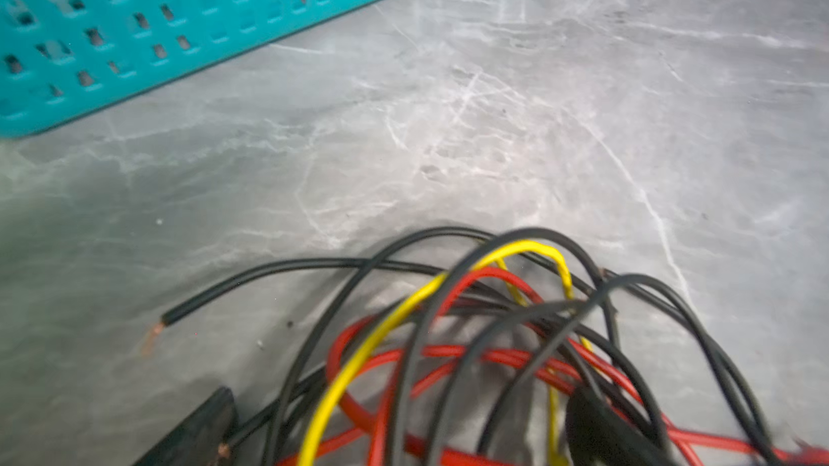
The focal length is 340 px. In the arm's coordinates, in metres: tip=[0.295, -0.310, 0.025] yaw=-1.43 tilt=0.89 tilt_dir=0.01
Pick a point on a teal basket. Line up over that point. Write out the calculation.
Teal basket: at (81, 12)
Going straight down, the gripper lands at: (401, 404)
Gap right in the picture ≈ -0.091 m
Gap up in the picture ≈ 0.090 m
Picture right, in the arm's axes = (cos(yaw), sin(yaw)) = (cos(-1.43), sin(-1.43)) = (0.140, -0.990)
Picture up, in the arm's axes = (-sin(yaw), cos(yaw)) = (0.990, 0.140)
Move = gap right · picture right + gap up · picture up = -0.091 · (0.140, -0.990) + 0.090 · (0.990, 0.140) = (0.076, 0.103) m
Target = tip + move = (0.295, -0.310) + (0.076, 0.103) = (0.371, -0.207) m
Distance to move = √(0.076² + 0.103²) = 0.128 m
Lined up before the move (within 0.02 m)? 0.128 ≥ 0.02, so no
